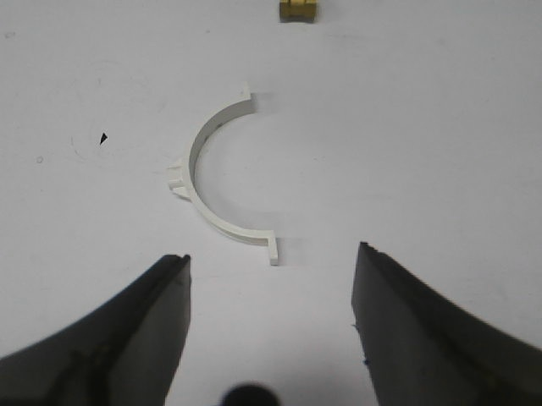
**Please report the distance between the lens and the surface at x=21, y=309. Use a full sentence.**
Looking through the camera, the surface at x=21, y=309 is about 290 millimetres away.

**The surface at x=236, y=317 and the surface at x=430, y=153: which is further from the camera? Use a full sentence.**
As for the surface at x=236, y=317 and the surface at x=430, y=153, the farther away is the surface at x=430, y=153.

**how far between the surface at x=21, y=309 and the surface at x=110, y=306
Use a full sentence.**
The distance separating the surface at x=21, y=309 and the surface at x=110, y=306 is roughly 254 millimetres.

**Which of these two is further from the camera: the surface at x=362, y=56, the surface at x=507, y=189? Use a full sentence.**
Given the surface at x=362, y=56 and the surface at x=507, y=189, the farther one from the lens is the surface at x=362, y=56.

**Depth estimate for the surface at x=110, y=306, please. Use a full sentence.**
From the lens, the surface at x=110, y=306 is about 87 millimetres away.

